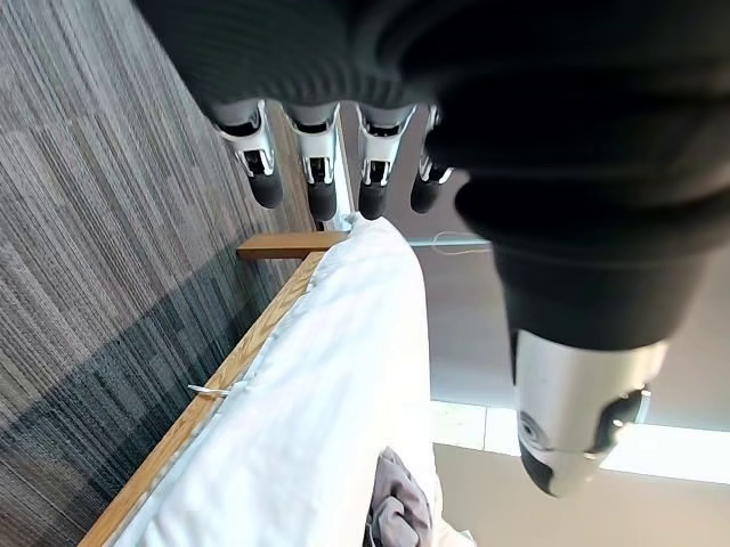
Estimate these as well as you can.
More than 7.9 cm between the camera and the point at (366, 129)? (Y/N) Y
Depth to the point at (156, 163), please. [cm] 79.5
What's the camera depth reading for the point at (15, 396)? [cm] 56.5
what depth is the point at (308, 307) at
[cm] 71.7
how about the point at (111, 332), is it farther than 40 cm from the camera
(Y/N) Y
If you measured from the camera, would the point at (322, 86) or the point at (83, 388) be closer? point at (322, 86)
